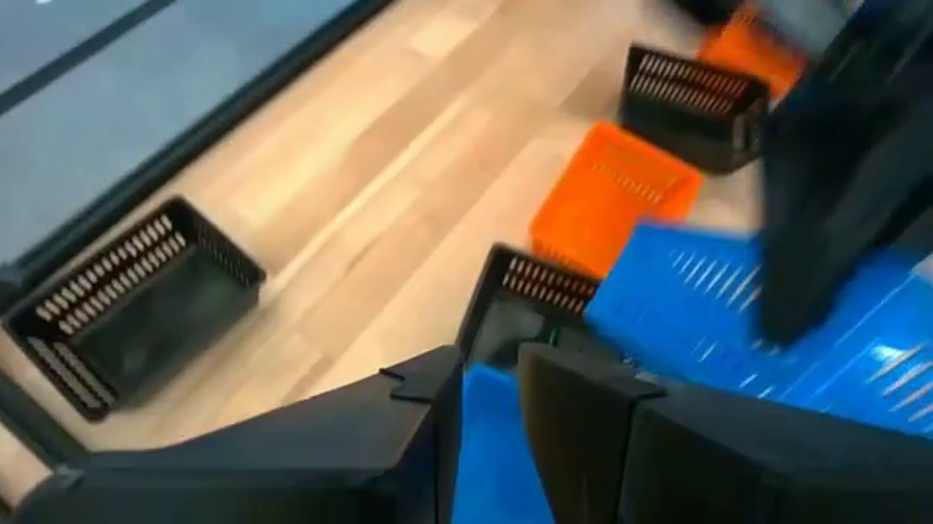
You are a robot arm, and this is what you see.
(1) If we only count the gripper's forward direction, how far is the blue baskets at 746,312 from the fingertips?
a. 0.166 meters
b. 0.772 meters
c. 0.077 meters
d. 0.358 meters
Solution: c
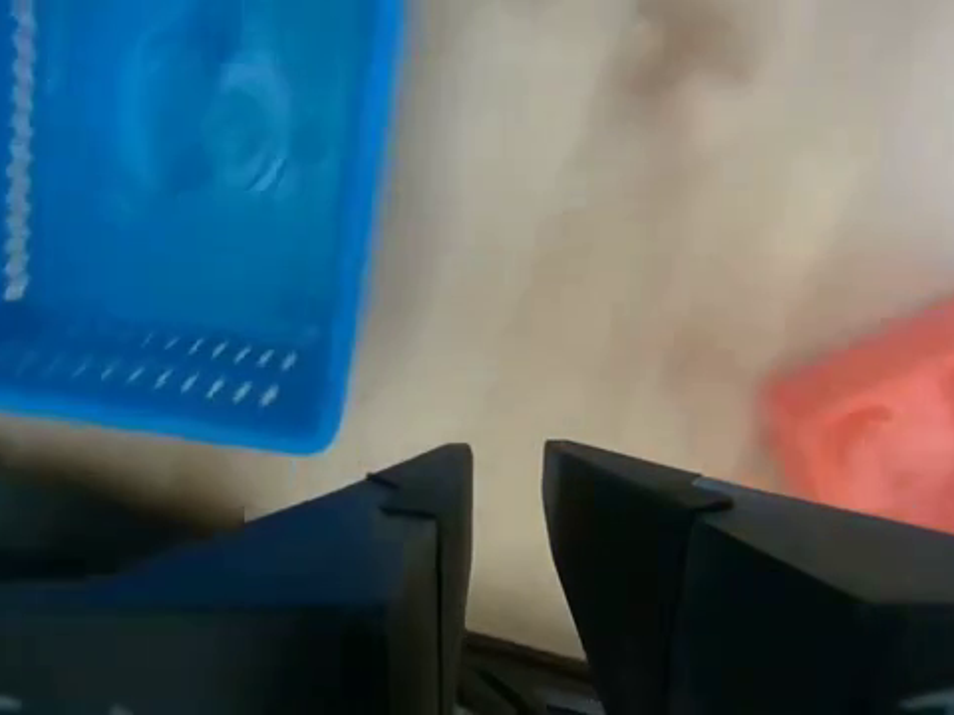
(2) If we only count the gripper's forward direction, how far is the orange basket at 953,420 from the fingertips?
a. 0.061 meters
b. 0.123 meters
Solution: b
